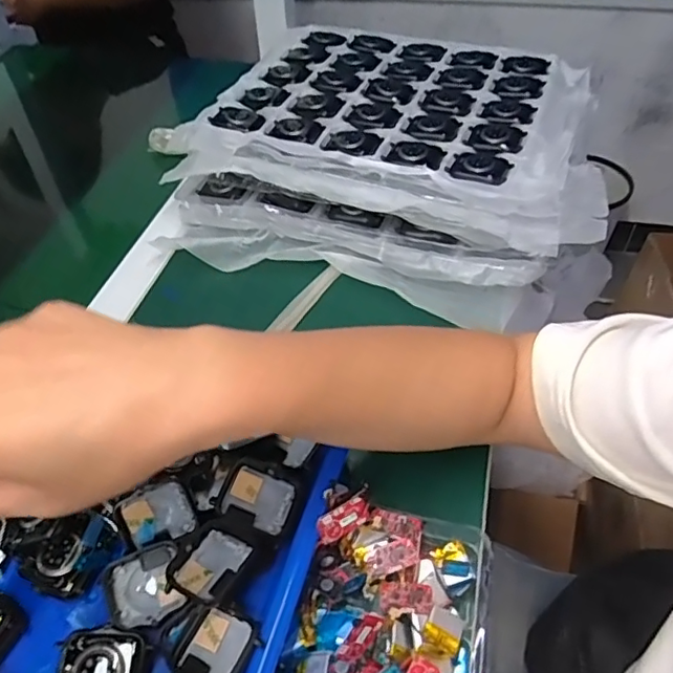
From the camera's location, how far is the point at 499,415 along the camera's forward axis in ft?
1.09

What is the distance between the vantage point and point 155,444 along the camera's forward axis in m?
0.22

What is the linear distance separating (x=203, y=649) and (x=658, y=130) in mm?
1093

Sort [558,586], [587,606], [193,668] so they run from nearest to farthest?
[193,668]
[587,606]
[558,586]

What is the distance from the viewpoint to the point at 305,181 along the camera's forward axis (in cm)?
47.2

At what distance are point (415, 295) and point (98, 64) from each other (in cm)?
91.4

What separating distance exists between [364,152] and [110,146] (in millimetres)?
915

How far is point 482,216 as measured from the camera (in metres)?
0.44

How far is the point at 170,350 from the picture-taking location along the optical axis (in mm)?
235

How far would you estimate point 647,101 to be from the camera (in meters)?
0.98

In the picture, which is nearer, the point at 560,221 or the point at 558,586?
the point at 560,221

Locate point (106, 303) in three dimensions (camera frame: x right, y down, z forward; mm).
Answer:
(-194, -28, 498)

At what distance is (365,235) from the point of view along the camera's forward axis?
1.576 feet

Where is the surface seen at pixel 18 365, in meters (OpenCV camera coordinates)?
(-0.119, 0.011, 0.221)

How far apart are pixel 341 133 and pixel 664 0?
0.64 meters

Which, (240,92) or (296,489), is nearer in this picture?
(296,489)

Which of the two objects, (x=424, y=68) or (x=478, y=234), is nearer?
(x=478, y=234)

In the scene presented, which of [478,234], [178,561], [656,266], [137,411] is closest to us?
[137,411]

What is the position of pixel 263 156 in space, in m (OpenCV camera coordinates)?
(-0.060, -0.149, 0.490)

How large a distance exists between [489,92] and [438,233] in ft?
0.49

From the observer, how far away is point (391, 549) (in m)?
0.32

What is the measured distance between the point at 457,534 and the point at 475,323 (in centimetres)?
17.8

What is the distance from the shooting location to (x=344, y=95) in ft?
1.73
